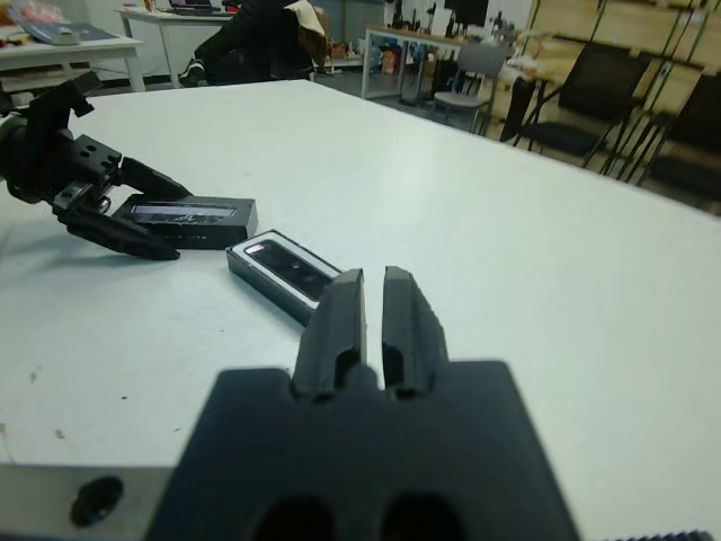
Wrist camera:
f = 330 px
Q: Find the distance between point (x=169, y=231) and the camera. Give it in cm.
A: Around 28.8 centimeters
Q: Tell me the distance from the camera to point (x=455, y=357). Give it in cm.
A: Around 23.5 centimeters
Q: Give the range difference of point (x=522, y=293) relative to point (x=460, y=338). Give it in cm.
A: Around 4.8 centimeters
